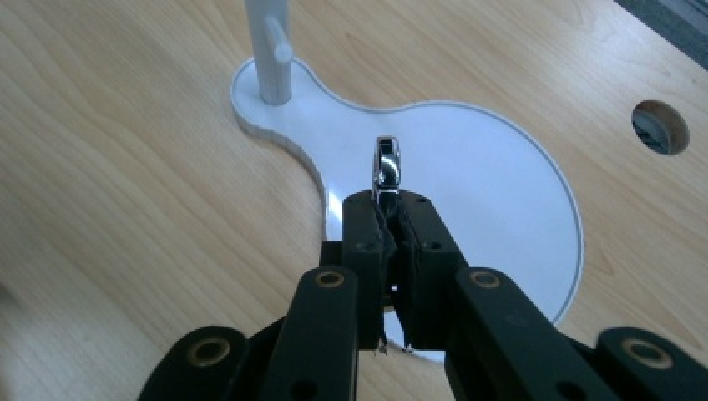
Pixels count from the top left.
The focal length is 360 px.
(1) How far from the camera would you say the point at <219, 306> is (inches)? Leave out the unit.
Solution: 8.2
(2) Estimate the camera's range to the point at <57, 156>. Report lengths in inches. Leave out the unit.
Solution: 8.7
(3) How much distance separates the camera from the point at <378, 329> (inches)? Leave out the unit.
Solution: 3.1
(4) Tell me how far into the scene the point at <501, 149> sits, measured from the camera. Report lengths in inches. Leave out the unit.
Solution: 9.9
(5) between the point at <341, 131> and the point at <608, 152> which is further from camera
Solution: point at <608, 152>
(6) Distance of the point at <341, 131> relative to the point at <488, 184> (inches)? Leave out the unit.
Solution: 4.1
